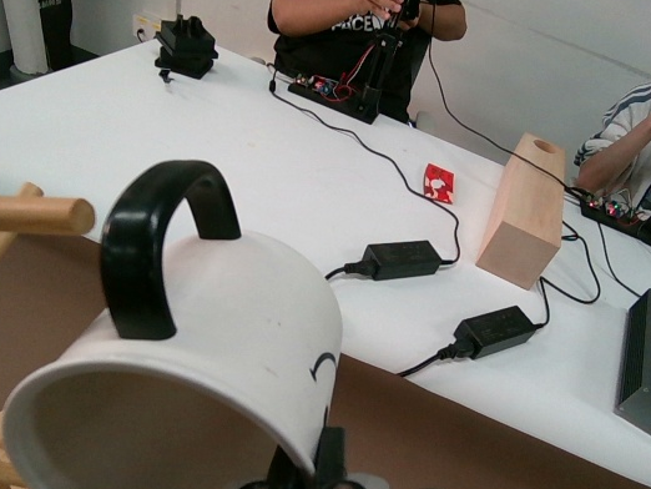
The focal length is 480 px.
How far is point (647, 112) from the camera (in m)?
1.318
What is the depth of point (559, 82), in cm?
175.5
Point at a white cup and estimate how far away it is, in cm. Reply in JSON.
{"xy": [156, 406], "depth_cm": 18.2}
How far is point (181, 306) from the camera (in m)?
0.131
